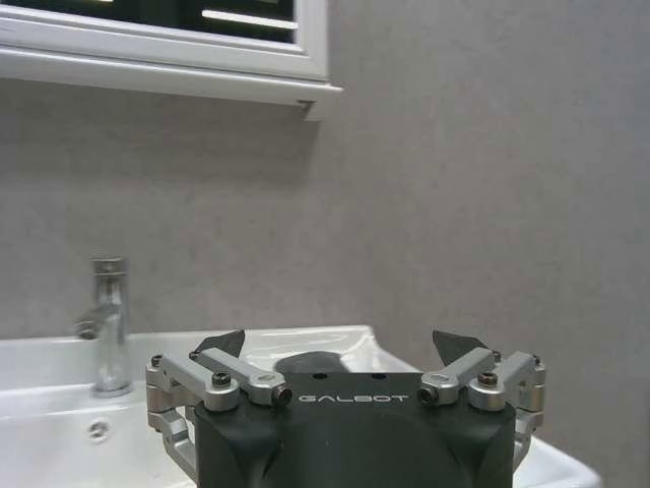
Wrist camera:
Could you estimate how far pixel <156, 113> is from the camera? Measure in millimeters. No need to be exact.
639mm
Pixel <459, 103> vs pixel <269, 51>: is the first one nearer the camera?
no
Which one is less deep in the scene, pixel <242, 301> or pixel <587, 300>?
pixel <242, 301>
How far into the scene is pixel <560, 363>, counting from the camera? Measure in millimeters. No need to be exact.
812mm
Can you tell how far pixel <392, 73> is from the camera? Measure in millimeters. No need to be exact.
744mm
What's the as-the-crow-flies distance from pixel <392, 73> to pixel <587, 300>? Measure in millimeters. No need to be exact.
622mm
